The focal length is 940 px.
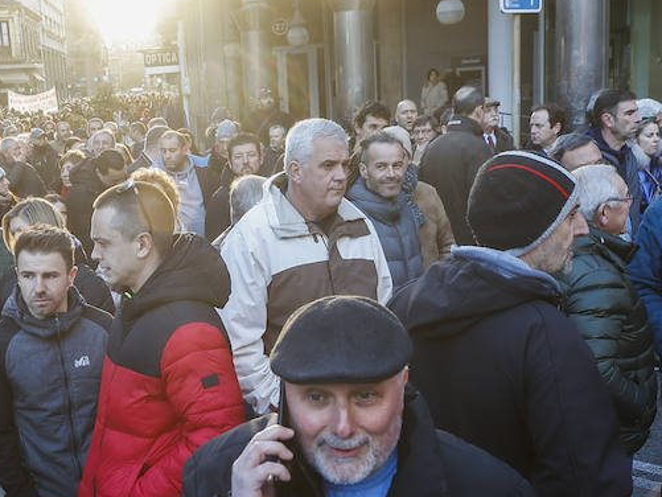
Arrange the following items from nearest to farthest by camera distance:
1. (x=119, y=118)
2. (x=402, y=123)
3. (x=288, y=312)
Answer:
(x=288, y=312)
(x=402, y=123)
(x=119, y=118)

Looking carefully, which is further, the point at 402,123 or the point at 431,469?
the point at 402,123

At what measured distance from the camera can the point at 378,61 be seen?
25.5 meters

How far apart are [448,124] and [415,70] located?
15383 millimetres

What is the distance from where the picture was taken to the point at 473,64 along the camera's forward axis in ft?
73.7

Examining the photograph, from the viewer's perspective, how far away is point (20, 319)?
12.0ft

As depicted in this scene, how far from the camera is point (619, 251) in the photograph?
3733 millimetres

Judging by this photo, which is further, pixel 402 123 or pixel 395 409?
pixel 402 123

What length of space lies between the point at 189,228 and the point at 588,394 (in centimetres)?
721

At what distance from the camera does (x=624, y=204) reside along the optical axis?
385 cm

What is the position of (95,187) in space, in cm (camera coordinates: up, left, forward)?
(62, 241, 943)

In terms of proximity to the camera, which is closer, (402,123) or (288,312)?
(288,312)

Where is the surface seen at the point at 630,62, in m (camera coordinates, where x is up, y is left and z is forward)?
(3.13, -5.04, 17.55)

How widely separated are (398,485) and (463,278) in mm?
918

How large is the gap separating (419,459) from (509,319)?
2.70 ft

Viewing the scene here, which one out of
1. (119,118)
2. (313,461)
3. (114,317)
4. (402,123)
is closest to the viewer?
(313,461)

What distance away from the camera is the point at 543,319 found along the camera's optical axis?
2708 mm

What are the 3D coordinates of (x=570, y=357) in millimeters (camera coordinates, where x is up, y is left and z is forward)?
(-305, -637, 2675)

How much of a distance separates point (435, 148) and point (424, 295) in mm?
5786

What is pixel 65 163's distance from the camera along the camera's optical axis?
1108 cm

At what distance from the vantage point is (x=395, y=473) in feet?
6.59

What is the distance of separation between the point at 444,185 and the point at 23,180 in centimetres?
575

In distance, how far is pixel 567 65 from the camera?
12547 millimetres
